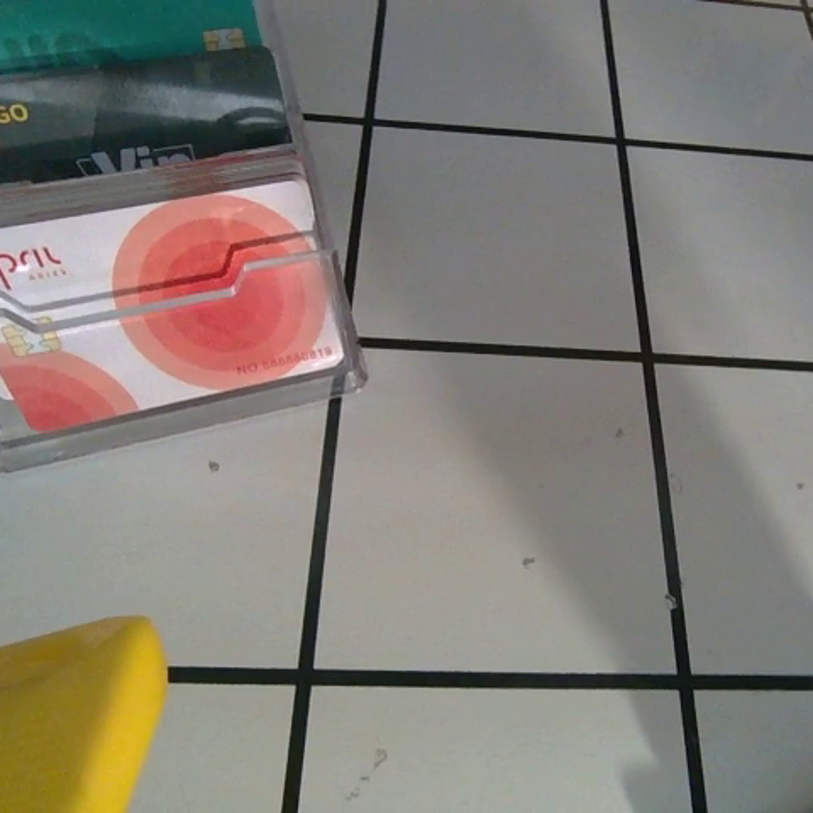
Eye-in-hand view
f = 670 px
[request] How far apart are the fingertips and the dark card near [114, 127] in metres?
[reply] 0.17 m
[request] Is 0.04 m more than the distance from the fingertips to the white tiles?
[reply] Nope
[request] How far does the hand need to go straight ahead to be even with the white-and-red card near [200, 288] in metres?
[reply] 0.10 m
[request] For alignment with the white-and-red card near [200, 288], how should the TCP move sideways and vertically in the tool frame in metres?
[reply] Left by 0.08 m and up by 0.02 m
